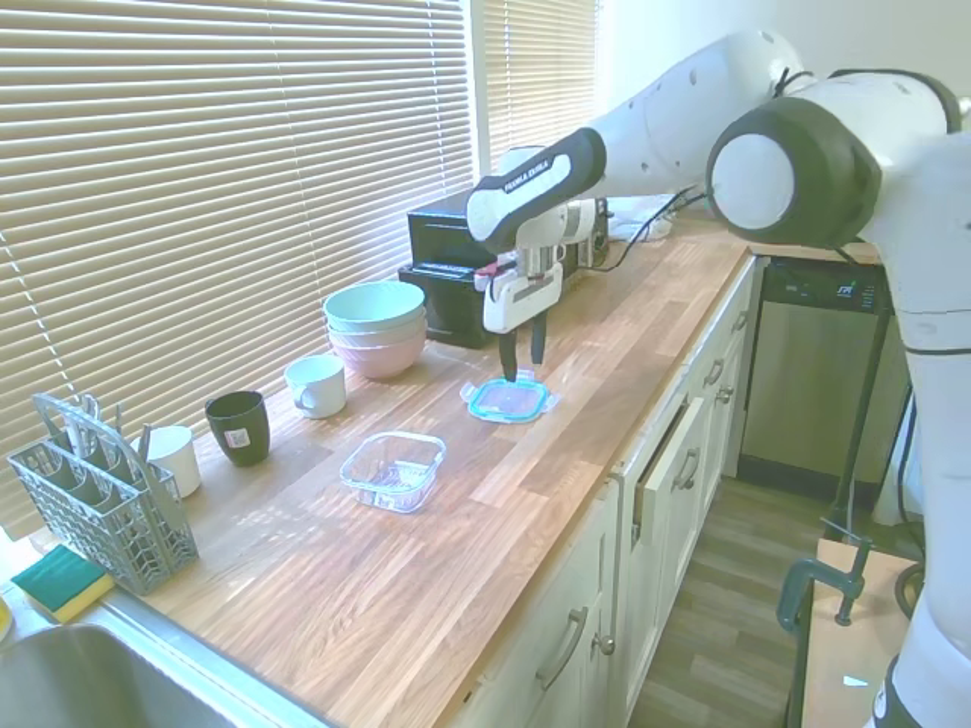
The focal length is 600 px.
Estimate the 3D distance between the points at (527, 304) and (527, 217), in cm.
23.9
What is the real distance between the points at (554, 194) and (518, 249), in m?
0.141
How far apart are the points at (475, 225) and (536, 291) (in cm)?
21.0
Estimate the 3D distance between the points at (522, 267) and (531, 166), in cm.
23.2
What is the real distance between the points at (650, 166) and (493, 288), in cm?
32.3
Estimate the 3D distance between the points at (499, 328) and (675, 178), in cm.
35.6
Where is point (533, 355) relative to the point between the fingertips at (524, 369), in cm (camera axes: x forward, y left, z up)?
3.0, -1.7, 2.3
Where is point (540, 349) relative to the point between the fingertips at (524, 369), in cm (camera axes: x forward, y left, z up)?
1.7, -2.9, 3.3
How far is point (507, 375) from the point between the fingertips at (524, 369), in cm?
4.8
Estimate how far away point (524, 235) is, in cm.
74.6
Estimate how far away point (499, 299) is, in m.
0.848
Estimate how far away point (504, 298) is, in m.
0.849
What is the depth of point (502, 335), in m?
0.910
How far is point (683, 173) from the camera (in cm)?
56.2
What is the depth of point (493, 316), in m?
0.859
